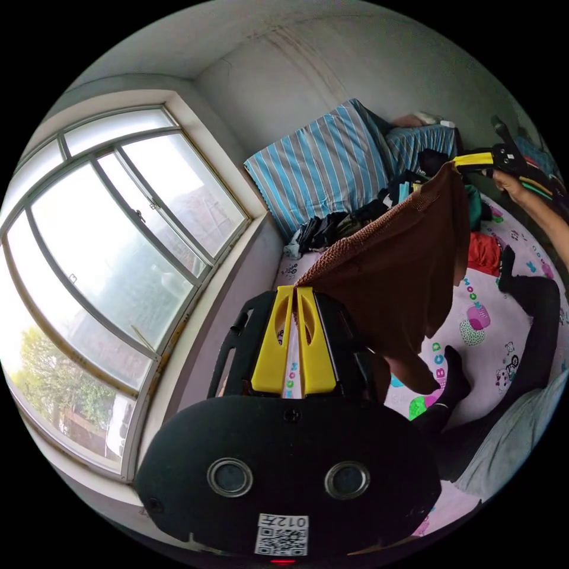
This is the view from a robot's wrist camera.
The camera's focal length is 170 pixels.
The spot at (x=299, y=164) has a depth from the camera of 1315 millimetres.
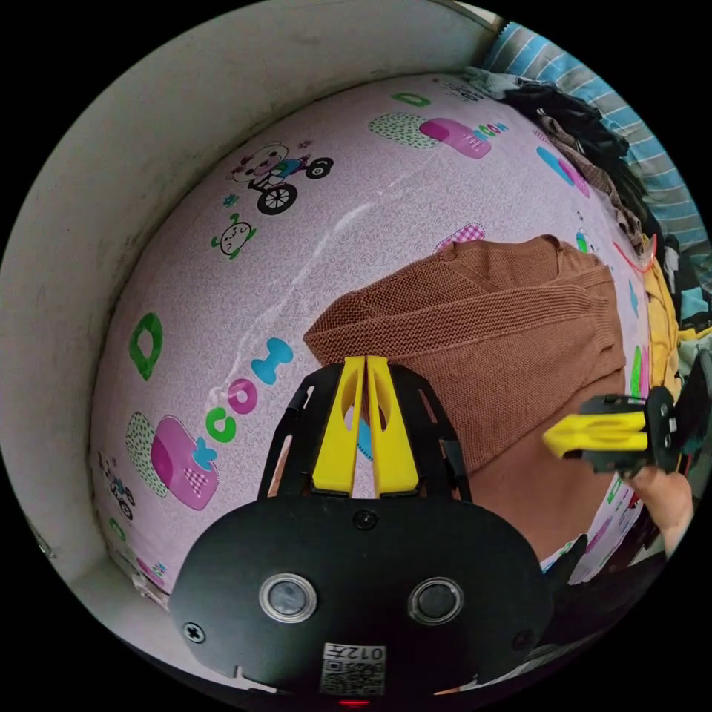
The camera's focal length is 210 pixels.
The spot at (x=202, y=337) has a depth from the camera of 210 millimetres.
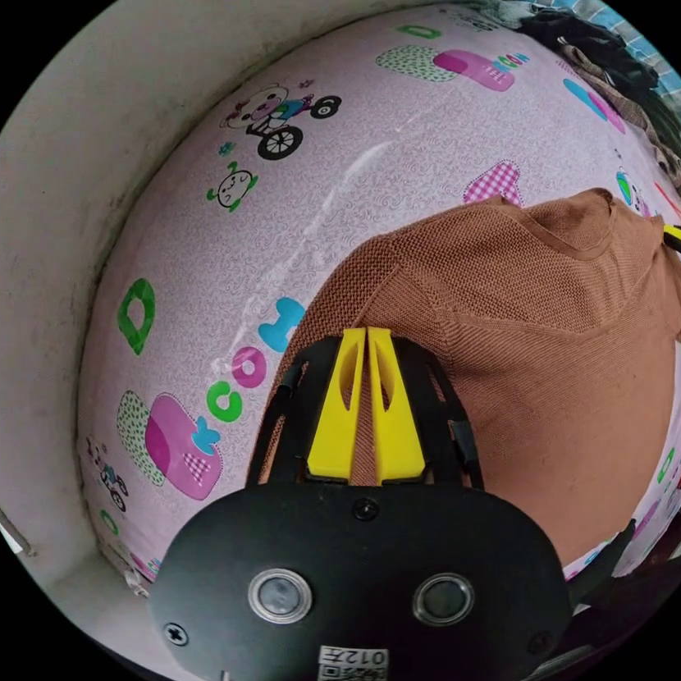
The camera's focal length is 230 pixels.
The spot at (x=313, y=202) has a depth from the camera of 197 millimetres.
